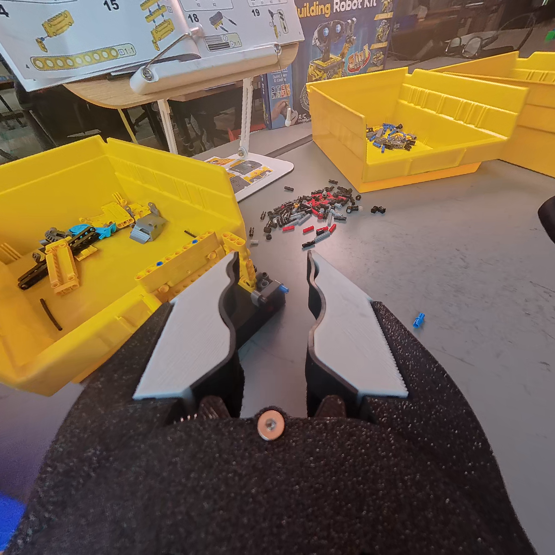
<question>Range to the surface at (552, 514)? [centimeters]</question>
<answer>It's about 12.0 cm away.</answer>
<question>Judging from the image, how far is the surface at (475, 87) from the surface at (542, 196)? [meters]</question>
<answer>I'd say 0.189 m.</answer>
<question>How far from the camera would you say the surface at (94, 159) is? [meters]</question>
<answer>Around 0.348 m.</answer>
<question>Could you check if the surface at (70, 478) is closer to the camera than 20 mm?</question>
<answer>no</answer>
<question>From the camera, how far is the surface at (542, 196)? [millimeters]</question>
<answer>303 mm, roughly.</answer>
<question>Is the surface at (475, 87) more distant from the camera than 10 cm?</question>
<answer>yes</answer>
